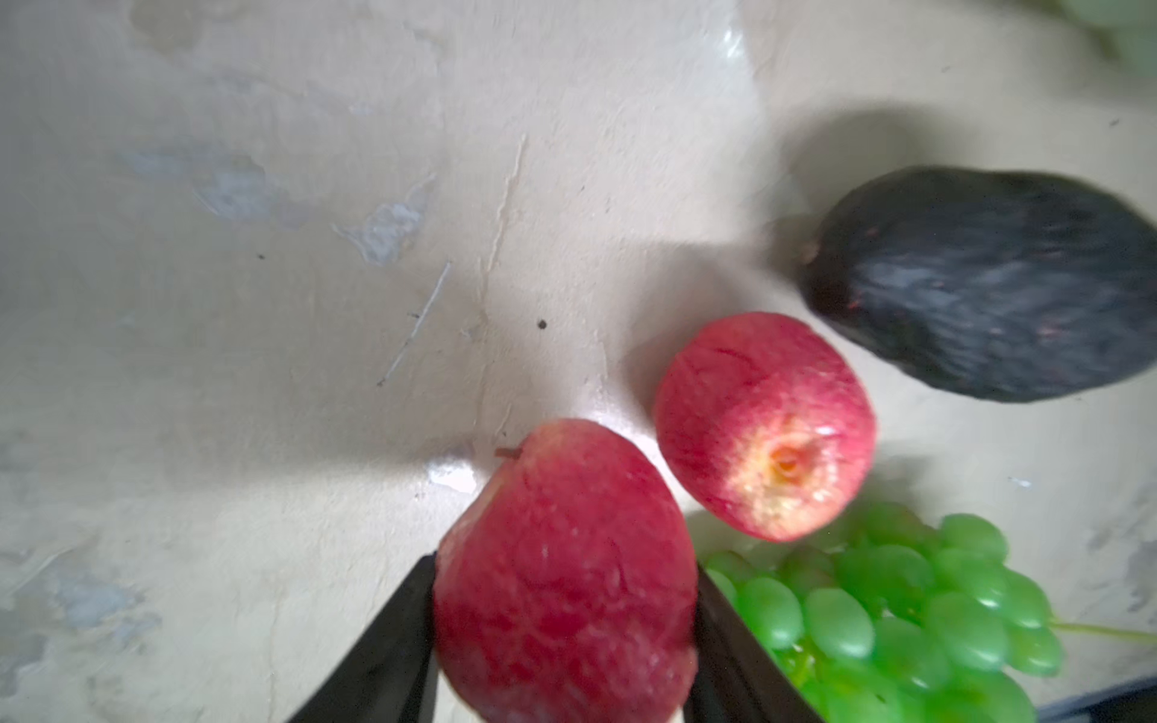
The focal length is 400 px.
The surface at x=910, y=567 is 3.3 centimetres above the table.
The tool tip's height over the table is 4.6 centimetres.
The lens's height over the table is 12.4 centimetres.
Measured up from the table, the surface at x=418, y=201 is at 0.0 centimetres.
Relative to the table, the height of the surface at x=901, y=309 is 4.1 centimetres.
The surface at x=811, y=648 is 3.9 centimetres above the table.
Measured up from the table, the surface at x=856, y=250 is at 3.5 centimetres.
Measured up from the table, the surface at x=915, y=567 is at 3.3 centimetres.
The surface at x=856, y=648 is 4.6 centimetres above the table.
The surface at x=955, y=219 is 4.4 centimetres above the table.
